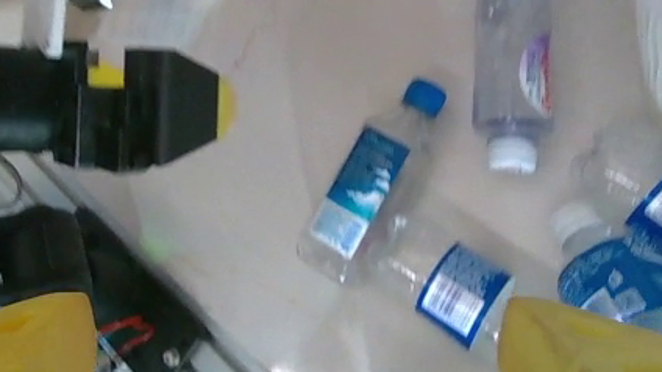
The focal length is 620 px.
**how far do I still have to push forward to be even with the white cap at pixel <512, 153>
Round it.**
Roughly 29 centimeters ahead of the tips.

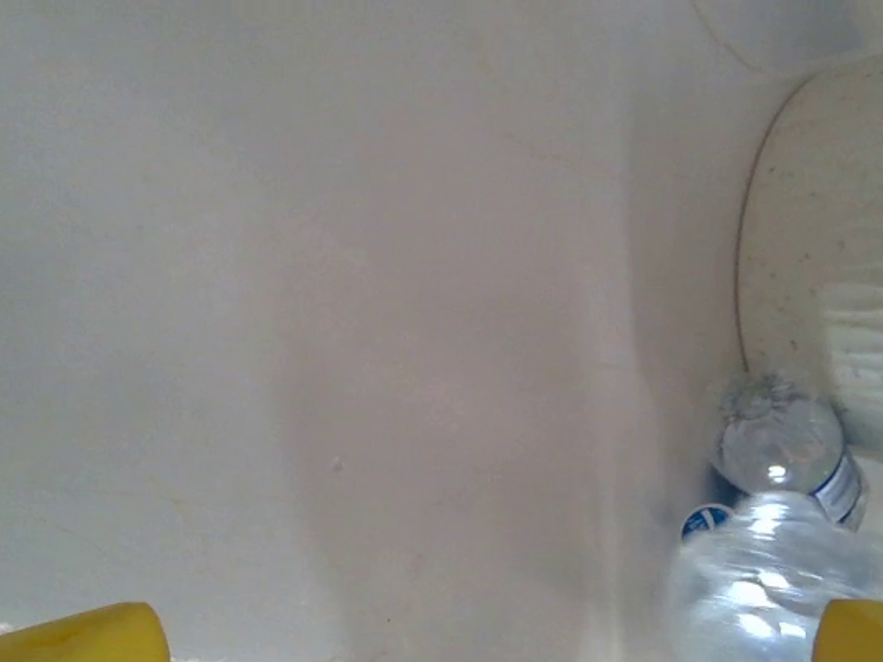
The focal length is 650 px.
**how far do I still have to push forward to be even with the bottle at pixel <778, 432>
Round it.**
Roughly 18 centimeters ahead of the tips.

